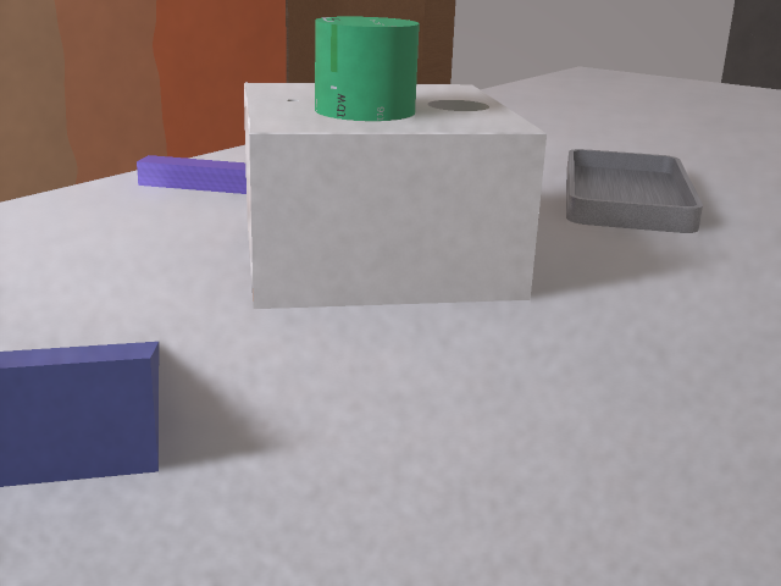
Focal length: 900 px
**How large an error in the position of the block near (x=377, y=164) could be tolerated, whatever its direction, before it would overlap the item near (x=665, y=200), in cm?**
4.2 centimeters

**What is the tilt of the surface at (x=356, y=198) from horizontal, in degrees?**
90°

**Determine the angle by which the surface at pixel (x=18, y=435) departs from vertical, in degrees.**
0°

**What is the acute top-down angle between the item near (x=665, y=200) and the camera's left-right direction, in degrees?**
80°

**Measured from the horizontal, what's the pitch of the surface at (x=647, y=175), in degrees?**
2°

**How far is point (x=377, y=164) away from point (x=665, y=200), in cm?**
18.0 centimeters

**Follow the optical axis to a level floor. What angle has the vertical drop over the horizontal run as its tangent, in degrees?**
22°

